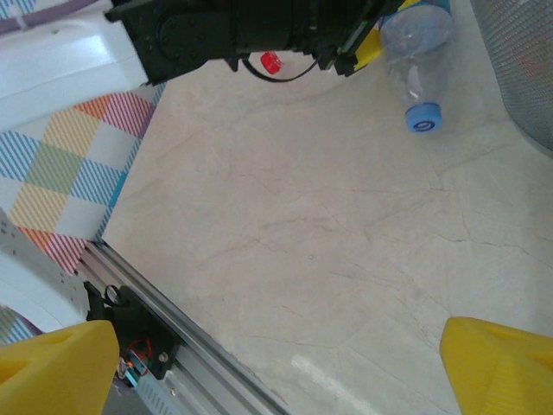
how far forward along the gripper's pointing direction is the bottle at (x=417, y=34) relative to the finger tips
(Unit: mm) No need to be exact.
308
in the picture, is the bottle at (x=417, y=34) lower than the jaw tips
no
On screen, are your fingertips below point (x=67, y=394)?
no
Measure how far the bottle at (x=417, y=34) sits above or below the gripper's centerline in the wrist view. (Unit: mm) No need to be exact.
up: 80
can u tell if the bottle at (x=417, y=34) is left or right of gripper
right
